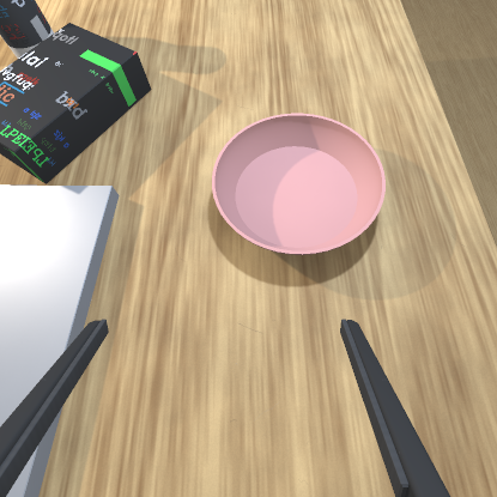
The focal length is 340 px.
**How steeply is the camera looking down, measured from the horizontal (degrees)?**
64°

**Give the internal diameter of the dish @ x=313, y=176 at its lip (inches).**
4.6 in

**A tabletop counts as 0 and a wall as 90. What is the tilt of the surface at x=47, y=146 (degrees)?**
90°

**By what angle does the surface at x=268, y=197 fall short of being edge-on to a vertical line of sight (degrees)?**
90°

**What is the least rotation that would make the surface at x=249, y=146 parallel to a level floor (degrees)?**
57°

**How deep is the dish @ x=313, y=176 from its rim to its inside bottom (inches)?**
0.8 in

